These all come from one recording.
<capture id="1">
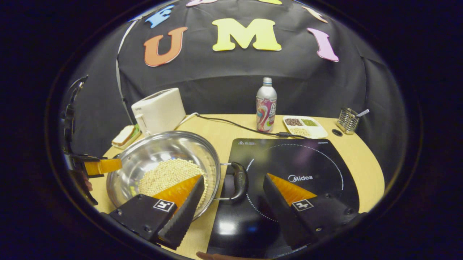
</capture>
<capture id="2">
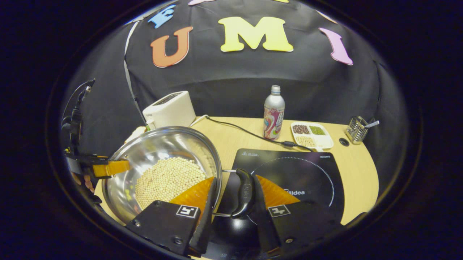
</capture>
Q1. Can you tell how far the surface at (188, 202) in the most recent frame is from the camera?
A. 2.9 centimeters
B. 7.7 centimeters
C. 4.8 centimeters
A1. B.

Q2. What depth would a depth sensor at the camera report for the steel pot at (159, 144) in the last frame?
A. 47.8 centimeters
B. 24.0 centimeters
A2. B.

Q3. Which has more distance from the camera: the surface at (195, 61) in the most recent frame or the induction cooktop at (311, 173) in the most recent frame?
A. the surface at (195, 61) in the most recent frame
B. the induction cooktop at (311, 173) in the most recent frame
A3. A.

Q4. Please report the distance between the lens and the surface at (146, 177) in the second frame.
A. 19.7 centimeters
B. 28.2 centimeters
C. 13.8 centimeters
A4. A.

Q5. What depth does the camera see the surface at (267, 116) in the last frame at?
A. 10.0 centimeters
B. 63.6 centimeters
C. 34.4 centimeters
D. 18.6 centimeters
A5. C.

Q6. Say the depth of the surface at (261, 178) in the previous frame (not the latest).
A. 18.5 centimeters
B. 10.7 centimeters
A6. A.

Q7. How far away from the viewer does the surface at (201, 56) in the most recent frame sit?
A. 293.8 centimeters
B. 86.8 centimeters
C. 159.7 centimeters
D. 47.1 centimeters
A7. D.

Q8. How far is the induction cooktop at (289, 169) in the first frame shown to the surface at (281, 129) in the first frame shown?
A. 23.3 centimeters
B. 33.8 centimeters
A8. A.

